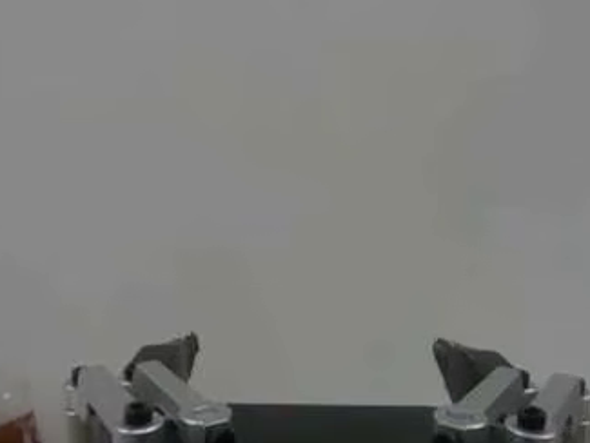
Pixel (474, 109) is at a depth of 668 millimetres.
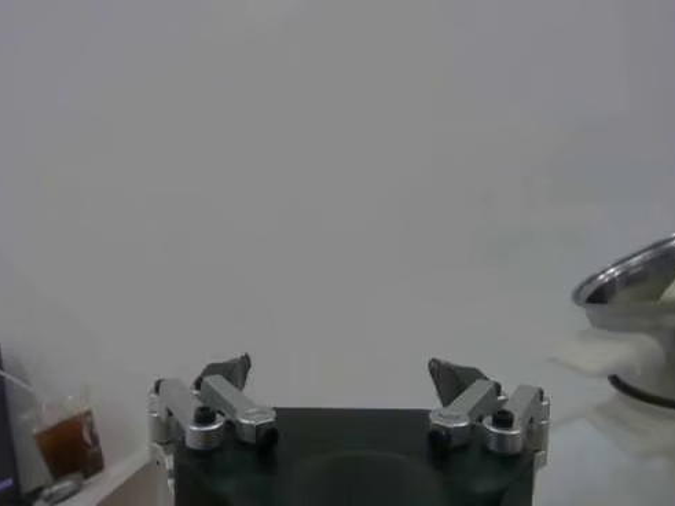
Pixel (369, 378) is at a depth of 680 millimetres.
